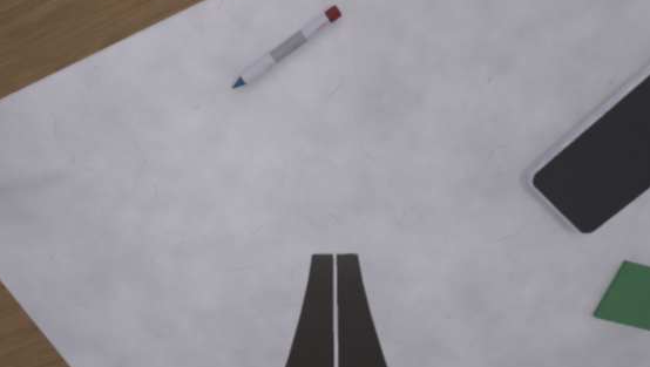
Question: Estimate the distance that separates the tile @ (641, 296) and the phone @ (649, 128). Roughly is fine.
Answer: It's about 145 mm.

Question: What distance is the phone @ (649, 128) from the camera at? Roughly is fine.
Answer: Looks like 319 mm.

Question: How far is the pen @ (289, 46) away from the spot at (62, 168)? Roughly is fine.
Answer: Roughly 199 mm.

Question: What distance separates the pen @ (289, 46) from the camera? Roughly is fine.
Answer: Around 306 mm.

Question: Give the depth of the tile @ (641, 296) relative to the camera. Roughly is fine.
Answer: 374 mm or so.

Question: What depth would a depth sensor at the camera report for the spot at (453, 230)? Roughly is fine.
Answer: 362 mm from the camera.

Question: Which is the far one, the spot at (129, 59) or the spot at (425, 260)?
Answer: the spot at (425, 260)

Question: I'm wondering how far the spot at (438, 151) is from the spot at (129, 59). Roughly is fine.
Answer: I'd say 228 mm.

